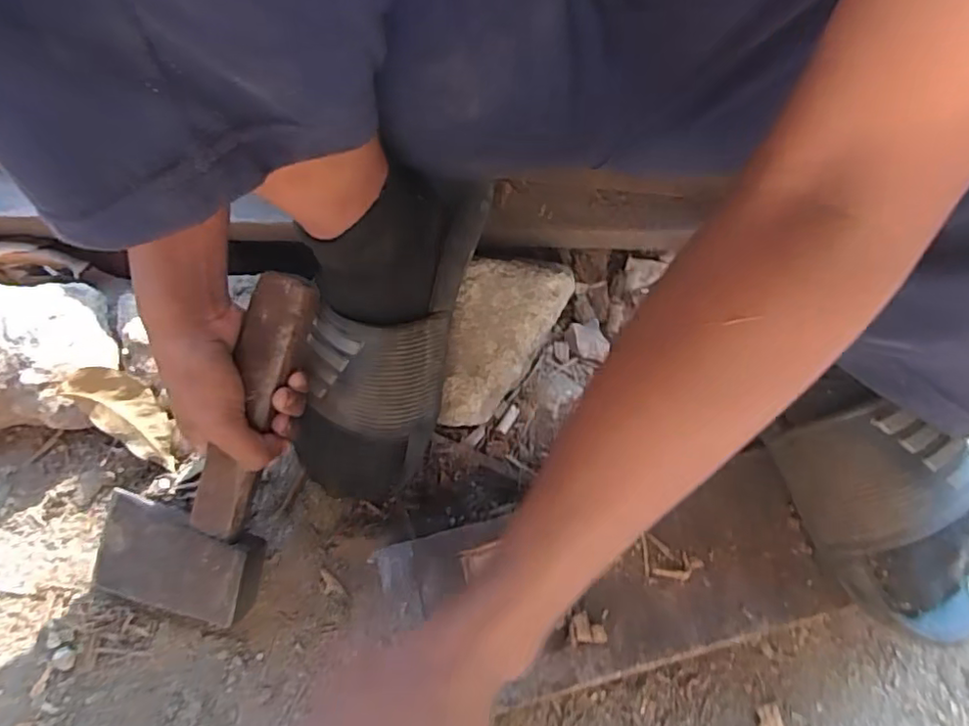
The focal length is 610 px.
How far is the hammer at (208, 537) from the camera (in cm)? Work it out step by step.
Edges: (261, 275), (185, 618)
Actual span across the view ≈ 23.1 cm
Apparent span = √((261 − 185)² + (618 − 275)²) = 351 px
Distance = focal length × actual span / apparent span = 610 × 23.1 / 351 = 40.1 cm
